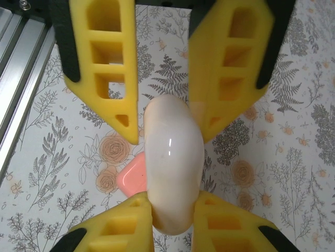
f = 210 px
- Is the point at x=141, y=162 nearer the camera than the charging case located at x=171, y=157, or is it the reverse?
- The charging case located at x=171, y=157.
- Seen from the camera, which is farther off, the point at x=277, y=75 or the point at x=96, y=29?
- The point at x=277, y=75.
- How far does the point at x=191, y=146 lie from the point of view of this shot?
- 6.8 centimetres.
